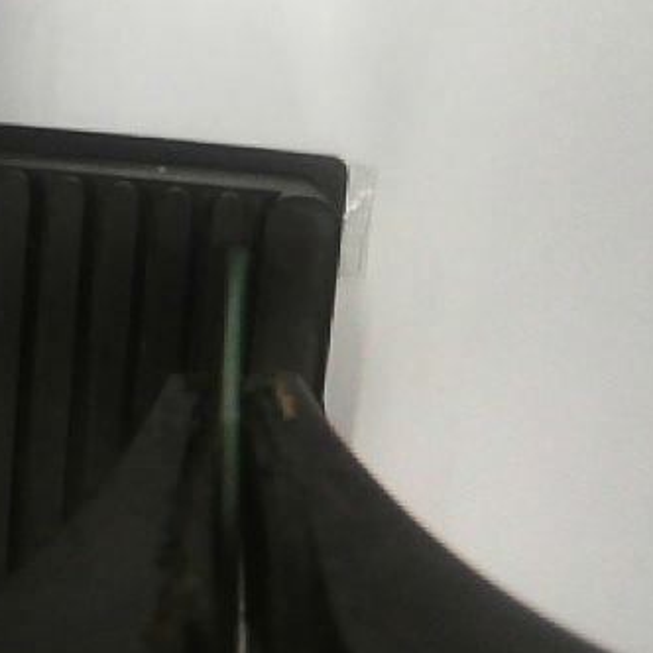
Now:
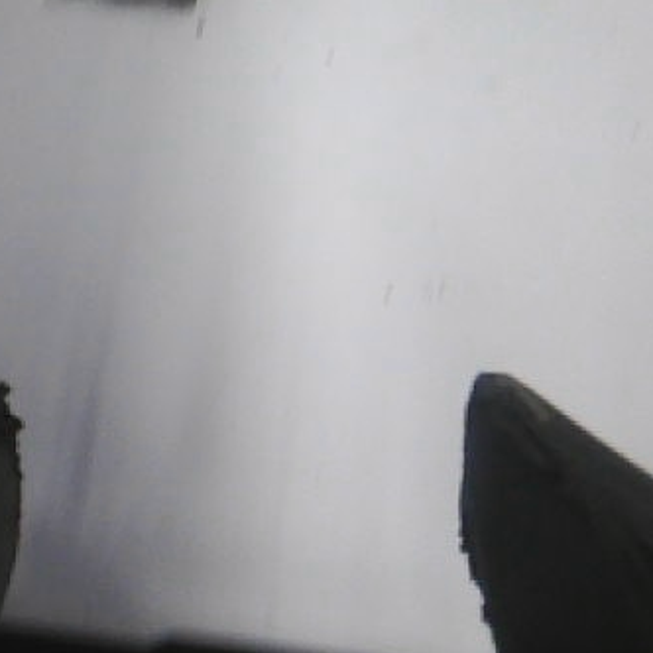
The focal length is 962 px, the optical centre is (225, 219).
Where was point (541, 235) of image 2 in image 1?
out of view
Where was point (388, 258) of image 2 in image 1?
out of view
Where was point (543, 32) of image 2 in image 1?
out of view
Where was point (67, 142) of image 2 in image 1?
out of view
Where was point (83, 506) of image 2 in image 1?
out of view
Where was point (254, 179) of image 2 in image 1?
out of view
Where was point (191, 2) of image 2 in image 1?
out of view
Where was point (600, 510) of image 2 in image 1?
on the gripper
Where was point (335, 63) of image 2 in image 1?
out of view
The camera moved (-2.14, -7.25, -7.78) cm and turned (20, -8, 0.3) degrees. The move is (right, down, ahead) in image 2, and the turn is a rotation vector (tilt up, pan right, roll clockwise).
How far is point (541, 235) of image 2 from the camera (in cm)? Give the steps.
Same point in image 1: out of view, so can't triangulate
Depth ≈ 31.2 cm
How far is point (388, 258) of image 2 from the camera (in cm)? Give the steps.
Same point in image 1: out of view, so can't triangulate
Depth ≈ 31.4 cm
